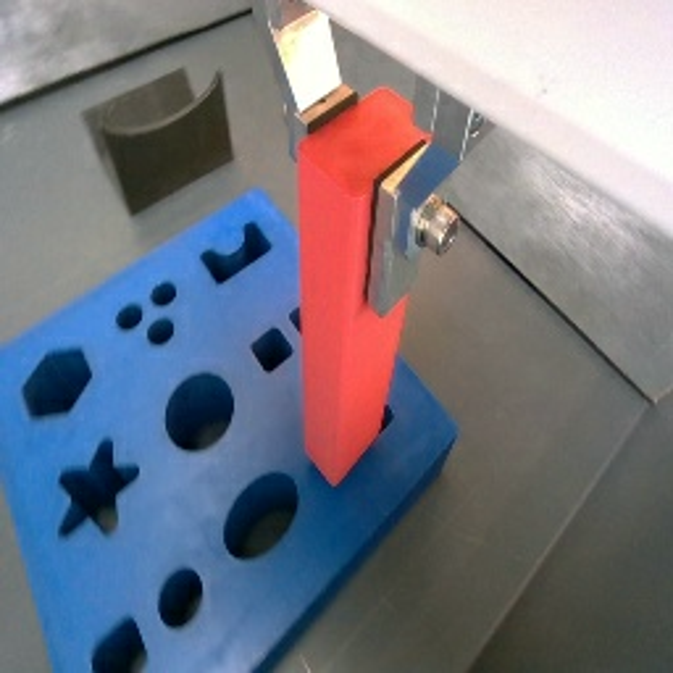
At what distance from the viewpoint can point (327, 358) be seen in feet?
0.556

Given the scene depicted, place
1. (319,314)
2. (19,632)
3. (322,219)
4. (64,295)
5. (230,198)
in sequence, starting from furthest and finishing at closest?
(230,198)
(64,295)
(19,632)
(319,314)
(322,219)

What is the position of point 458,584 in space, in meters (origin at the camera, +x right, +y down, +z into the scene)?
(0.084, 0.119, 0.265)

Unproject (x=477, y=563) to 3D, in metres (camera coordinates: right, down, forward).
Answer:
(0.098, 0.111, 0.270)

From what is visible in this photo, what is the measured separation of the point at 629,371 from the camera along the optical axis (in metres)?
0.332

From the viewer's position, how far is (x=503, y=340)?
0.354 m

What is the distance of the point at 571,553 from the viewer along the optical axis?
25.4 centimetres

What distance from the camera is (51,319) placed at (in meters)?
0.292

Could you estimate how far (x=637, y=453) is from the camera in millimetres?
285

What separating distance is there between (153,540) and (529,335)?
0.314 metres

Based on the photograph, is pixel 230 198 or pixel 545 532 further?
pixel 230 198

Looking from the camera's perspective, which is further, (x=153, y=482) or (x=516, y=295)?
(x=516, y=295)

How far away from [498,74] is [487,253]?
35.3 cm

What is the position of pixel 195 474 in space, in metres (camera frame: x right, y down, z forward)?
(-0.078, 0.060, 0.242)

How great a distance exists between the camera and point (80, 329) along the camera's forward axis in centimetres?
28.8

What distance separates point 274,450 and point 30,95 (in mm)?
501

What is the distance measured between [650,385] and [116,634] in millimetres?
393

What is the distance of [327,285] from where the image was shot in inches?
5.81

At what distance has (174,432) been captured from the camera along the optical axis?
27.4cm

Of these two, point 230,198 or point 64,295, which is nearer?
point 64,295

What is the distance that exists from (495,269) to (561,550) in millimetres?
199

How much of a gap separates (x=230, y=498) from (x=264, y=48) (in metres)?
0.506

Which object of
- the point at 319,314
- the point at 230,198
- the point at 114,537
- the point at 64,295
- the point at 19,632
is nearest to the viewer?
the point at 319,314
